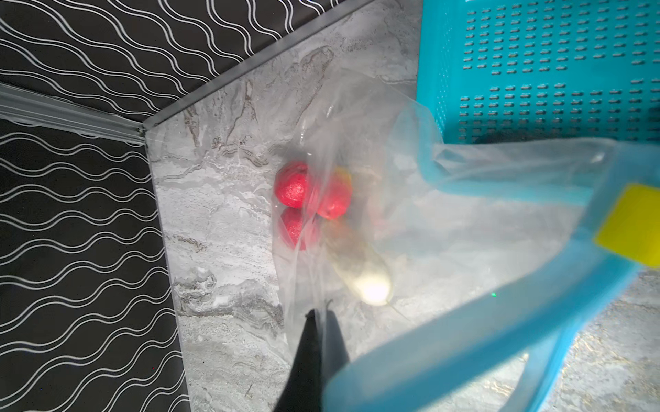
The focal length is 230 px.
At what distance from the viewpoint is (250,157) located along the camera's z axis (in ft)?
1.280

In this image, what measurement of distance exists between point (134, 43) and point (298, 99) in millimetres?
254

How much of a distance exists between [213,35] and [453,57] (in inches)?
14.03

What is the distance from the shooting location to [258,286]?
0.381m

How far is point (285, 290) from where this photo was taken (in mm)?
360

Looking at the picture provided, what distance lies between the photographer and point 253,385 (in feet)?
1.247

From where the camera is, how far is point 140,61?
375mm

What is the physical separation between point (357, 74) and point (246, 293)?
36.8cm

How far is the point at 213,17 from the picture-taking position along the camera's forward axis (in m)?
0.340

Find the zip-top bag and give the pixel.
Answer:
(411, 214)

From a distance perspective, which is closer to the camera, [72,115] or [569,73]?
[569,73]

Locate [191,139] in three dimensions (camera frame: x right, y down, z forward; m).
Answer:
(-0.250, -0.094, 0.434)

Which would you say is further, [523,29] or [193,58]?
[193,58]

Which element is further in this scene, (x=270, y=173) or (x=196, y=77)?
(x=196, y=77)

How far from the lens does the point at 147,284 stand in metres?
0.467

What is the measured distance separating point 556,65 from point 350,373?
1.190 feet

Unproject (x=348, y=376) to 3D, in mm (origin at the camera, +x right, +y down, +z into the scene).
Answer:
(6, 46, 62)

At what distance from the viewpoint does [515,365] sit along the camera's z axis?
0.263 metres
